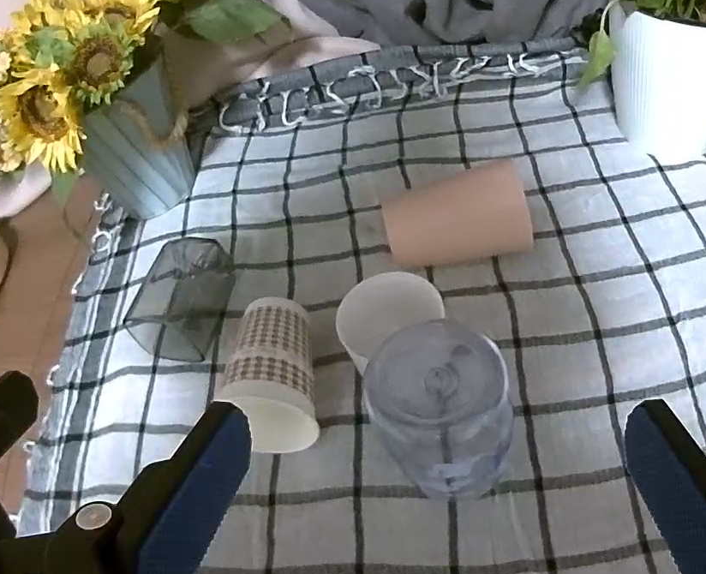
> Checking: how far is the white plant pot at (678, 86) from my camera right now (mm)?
369mm
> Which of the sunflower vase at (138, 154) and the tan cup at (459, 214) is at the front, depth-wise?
the tan cup
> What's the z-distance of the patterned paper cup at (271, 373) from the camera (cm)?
33.4cm
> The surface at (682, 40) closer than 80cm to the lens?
yes
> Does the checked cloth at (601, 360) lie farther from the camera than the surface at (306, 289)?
no
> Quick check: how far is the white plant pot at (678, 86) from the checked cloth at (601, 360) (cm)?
25.3cm
